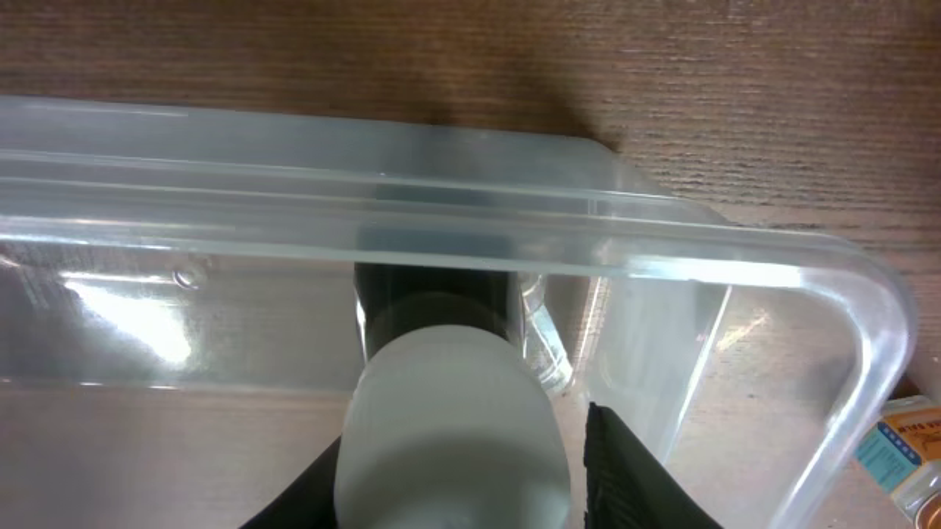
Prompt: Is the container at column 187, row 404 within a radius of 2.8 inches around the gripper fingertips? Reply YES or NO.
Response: NO

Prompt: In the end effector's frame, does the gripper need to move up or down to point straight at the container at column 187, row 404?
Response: down

